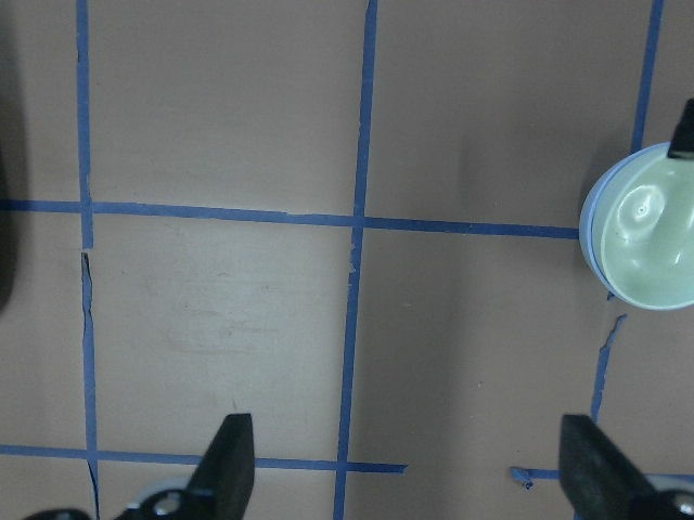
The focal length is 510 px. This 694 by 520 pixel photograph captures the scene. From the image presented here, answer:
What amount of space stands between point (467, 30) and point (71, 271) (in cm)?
40.8

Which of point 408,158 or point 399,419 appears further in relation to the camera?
point 399,419

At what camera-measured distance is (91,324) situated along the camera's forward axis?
469 millimetres

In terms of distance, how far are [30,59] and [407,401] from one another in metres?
0.450

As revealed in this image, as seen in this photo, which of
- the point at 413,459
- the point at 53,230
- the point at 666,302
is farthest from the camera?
the point at 413,459

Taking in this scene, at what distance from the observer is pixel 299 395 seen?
48.5 cm

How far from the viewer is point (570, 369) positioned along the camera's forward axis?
0.485 meters

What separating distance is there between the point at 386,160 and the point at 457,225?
8.6 cm

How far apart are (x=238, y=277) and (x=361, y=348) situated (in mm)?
132

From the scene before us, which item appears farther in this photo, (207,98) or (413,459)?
(413,459)

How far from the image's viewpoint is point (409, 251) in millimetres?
461

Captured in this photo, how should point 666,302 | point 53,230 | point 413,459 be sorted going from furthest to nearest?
point 413,459, point 53,230, point 666,302

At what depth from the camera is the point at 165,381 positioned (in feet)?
1.577

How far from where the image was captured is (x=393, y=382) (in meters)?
0.485

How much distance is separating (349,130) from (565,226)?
0.701ft

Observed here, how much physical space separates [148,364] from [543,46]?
45.5 centimetres

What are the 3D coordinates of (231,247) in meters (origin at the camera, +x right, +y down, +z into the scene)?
(-0.112, -0.010, 0.457)

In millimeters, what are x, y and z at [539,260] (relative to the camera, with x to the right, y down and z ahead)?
(168, 2, 466)

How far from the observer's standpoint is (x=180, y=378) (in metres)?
0.480

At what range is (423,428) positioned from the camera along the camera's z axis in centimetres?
49.4

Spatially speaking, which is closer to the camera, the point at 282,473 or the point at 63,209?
the point at 63,209

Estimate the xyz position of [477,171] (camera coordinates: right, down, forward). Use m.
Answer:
(0.108, -0.077, 0.449)

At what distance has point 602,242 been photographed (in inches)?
15.62
